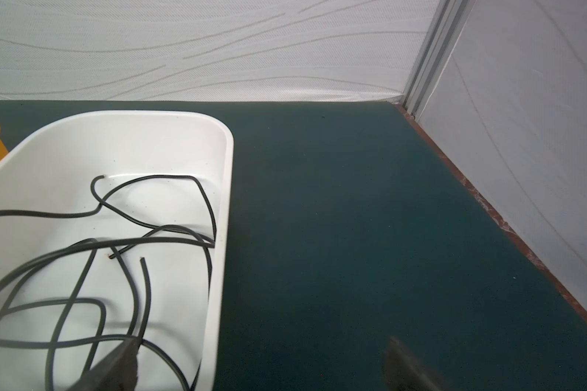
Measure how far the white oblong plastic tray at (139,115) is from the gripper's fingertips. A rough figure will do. 217 mm
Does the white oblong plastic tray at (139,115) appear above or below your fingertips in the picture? above
